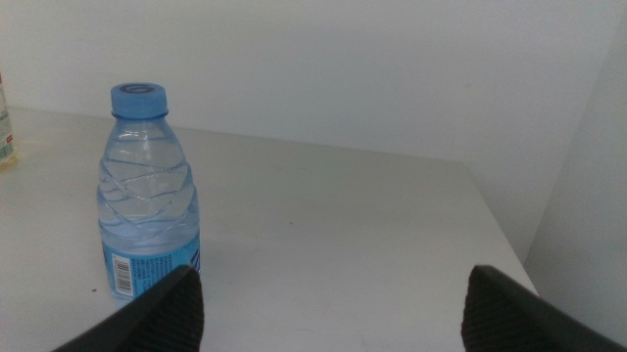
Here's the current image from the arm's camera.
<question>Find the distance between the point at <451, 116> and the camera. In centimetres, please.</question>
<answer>62.5cm</answer>
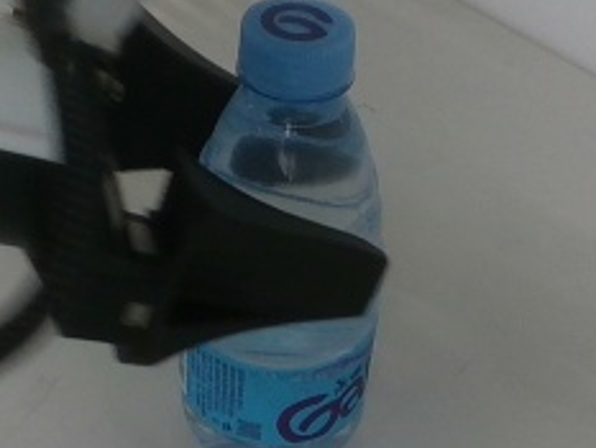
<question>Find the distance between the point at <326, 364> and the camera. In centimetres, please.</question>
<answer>35.7cm</answer>
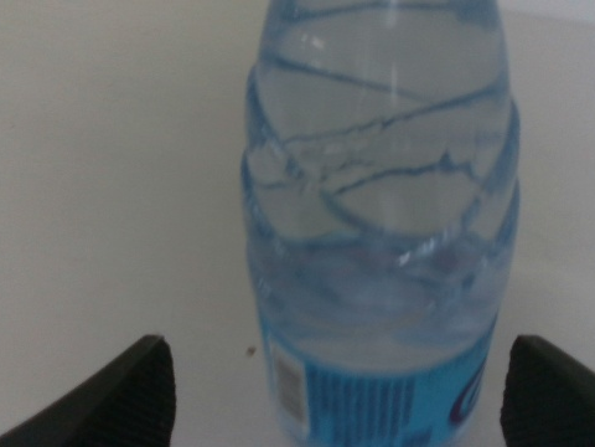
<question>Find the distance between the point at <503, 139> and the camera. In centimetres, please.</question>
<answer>30.0cm</answer>
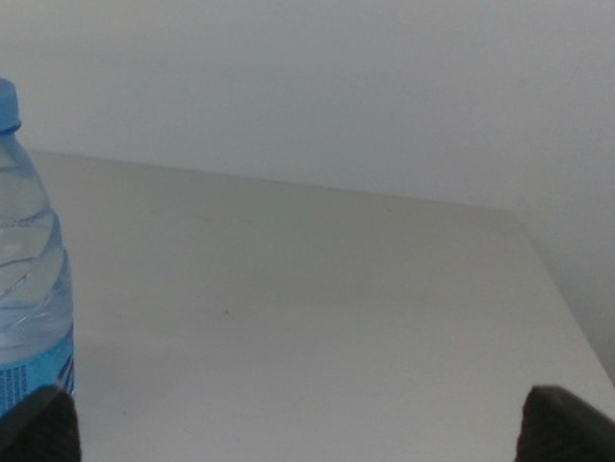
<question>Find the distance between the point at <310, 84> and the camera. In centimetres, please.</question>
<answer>61.6cm</answer>
